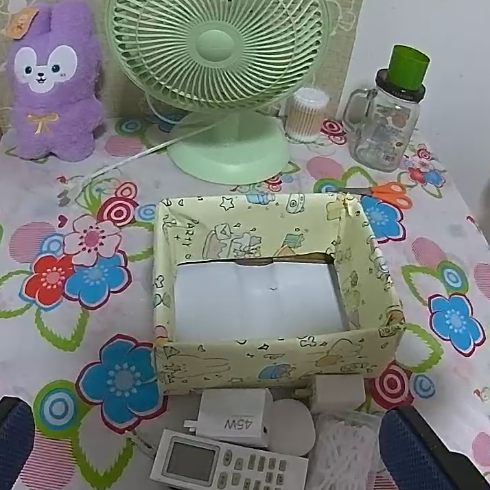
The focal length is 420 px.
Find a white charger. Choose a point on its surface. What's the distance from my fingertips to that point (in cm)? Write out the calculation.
Where the fingertips would meet: pixel (203, 390), depth: about 13.1 cm
White charger: pixel (235, 419), depth: about 32.6 cm
Ahead = object depth - fingertip depth = 32.6 - 13.1 = 19.5 cm
Right of the fingertips: about 2.5 cm
Down from the fingertips: about 7.7 cm
Straight-line distance = sqrt(ahead^2 + right^2 + down^2) = sqrt(19.5^2 + 2.5^2 + 7.7^2) = 21.1 cm
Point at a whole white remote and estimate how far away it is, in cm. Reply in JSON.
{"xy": [227, 471], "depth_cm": 30.7}
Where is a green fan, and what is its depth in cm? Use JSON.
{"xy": [216, 49], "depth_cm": 34.7}
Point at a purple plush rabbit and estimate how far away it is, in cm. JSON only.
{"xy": [56, 83], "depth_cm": 47.9}
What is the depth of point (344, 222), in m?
0.41
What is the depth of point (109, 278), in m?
0.45
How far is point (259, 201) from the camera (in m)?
0.39
